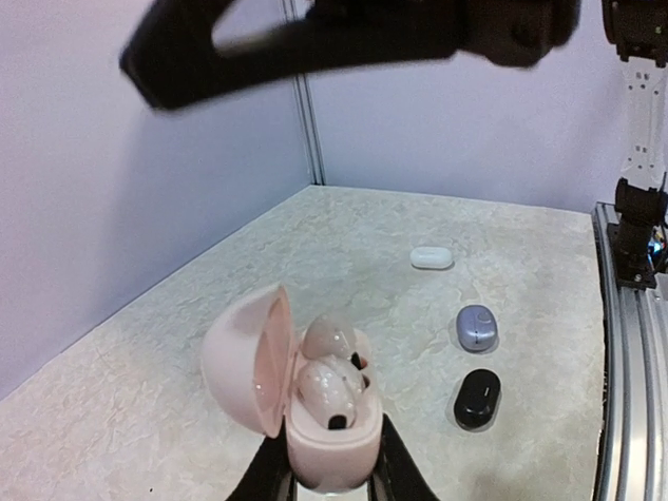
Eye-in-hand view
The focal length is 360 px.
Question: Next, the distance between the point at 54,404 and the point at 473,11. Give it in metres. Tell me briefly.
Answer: As the crow flies, the point at 54,404 to the point at 473,11 is 0.584 m.

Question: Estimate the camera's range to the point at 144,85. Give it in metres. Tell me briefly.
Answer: Along the camera's viewing axis, the point at 144,85 is 0.057 m out.

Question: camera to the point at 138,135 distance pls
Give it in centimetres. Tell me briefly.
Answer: From the viewpoint of this photo, the point at 138,135 is 55.8 cm away.

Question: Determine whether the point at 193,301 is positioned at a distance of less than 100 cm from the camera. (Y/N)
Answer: Y

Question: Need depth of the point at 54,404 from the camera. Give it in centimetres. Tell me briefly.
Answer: The distance between the lens and the point at 54,404 is 36.3 cm.

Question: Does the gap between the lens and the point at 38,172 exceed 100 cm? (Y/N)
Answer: N

